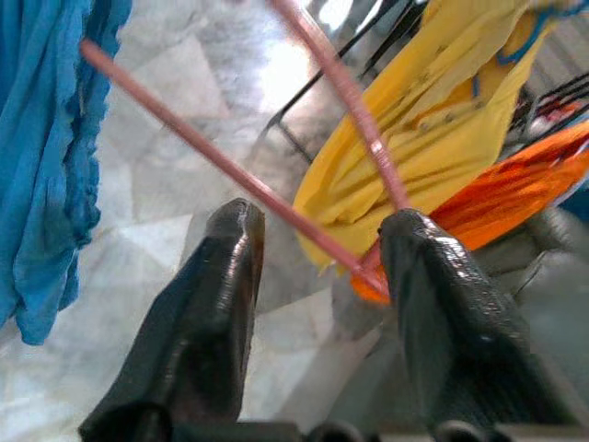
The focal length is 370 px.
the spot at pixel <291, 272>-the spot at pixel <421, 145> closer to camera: spot at pixel <421, 145>
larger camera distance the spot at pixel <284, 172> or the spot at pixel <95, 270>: spot at pixel <284, 172>
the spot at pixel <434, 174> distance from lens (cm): 58.5
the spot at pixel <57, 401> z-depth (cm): 65.3
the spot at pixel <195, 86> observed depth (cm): 111.0
